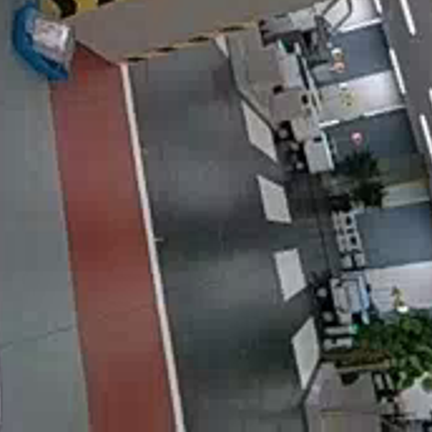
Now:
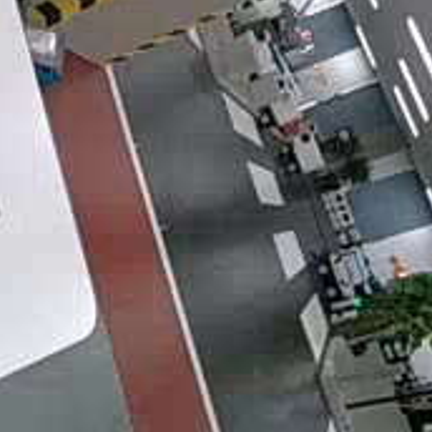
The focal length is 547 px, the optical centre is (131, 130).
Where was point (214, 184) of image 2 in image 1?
[220, 195]
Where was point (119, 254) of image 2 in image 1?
[106, 264]
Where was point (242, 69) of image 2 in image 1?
[266, 80]
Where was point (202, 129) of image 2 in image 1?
[215, 137]
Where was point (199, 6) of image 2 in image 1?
[224, 15]
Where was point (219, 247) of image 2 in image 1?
[216, 262]
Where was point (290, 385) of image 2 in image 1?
[271, 408]
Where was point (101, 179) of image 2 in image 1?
[98, 183]
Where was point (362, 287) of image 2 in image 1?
[360, 316]
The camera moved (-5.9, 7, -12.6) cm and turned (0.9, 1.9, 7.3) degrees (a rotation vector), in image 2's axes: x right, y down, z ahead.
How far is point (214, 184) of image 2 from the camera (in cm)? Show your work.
Match in image 1: (220, 195)
Lens distortion: small
Without the rotation = (220, 195) rotated by (-0.9, -1.9, -7.3) degrees = (210, 193)
Disparity in y = 193 - 184 = 9 px, too small to triangulate
Depth by eye: about 487.9 cm
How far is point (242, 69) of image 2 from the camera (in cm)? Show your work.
Match in image 1: (266, 80)
Lens distortion: small
Without the rotation = (266, 80) rotated by (-0.9, -1.9, -7.3) degrees = (240, 74)
Disparity in y = 74 - 69 = 5 px, too small to triangulate
Depth by eye: about 753.4 cm
